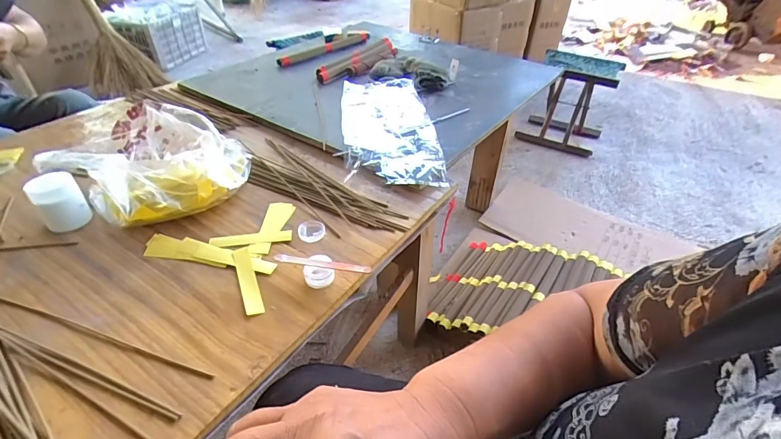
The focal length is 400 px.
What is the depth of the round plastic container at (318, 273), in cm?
50.6
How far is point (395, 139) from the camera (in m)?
0.770
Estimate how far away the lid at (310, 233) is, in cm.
57.6
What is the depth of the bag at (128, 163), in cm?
63.4
